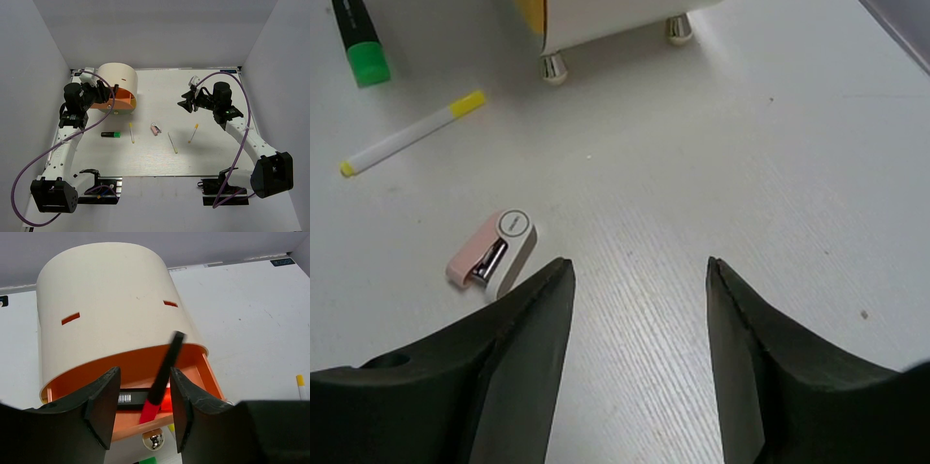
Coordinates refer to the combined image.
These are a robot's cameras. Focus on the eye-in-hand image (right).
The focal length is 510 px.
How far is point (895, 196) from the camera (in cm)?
44.5
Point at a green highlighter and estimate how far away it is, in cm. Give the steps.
Position in the image: (360, 37)
Opposite edges: (342, 42), (374, 32)
Apparent size = √((374 - 342)² + (42 - 32)²) = 34 px
Real size ≈ 2.7 cm
Distance = focal length · real size / apparent size = 510 · 2.7 / 34 = 40.5 cm
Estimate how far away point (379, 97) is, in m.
0.42
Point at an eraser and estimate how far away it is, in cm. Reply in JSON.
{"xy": [492, 252], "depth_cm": 35.5}
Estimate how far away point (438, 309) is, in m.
0.35
